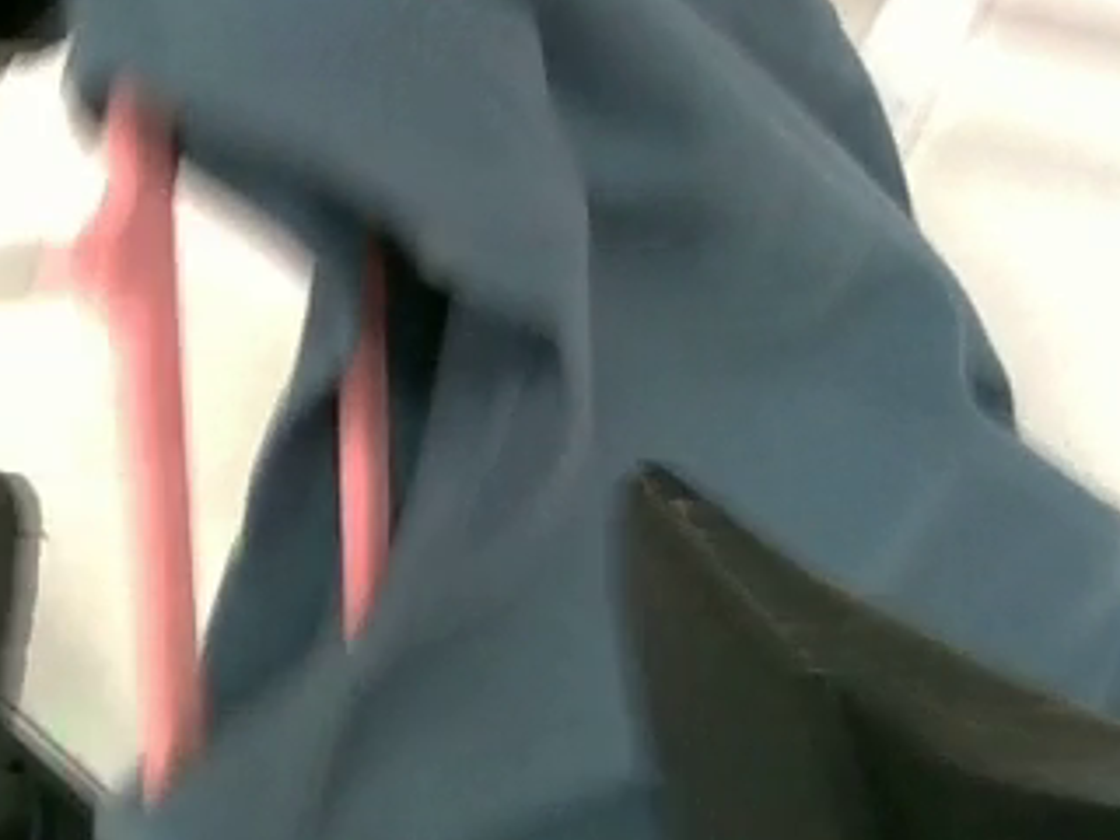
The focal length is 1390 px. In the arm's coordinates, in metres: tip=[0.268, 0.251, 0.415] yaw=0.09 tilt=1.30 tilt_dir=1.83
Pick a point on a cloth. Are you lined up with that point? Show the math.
Cloth: pixel (505, 26)
Where the gripper would land if it went straight down: (981, 728)
Error right in the image ≈ 0.009 m, ignoring height (the point only appears left of the landing spot because of the viewpoint)
Error up in the image ≈ 0.075 m
Image right, in the arm's axes = (cos(yaw), sin(yaw)) = (cos(0.09), sin(0.09)) = (0.996, 0.090)
Image up, in the arm's axes = (-sin(yaw), cos(yaw)) = (-0.090, 0.996)
Move = error right × image right + error up × image up = 0.009 × (0.996, 0.090) + 0.075 × (-0.090, 0.996) = (0.002, 0.076) m
Goal = tip + move = (0.268, 0.251) + (0.002, 0.076) = (0.270, 0.327) m
Length of the move = √(0.002² + 0.076²) = 0.076 m
Lined up (within 0.02 m)? 0.076 ≥ 0.02, so no
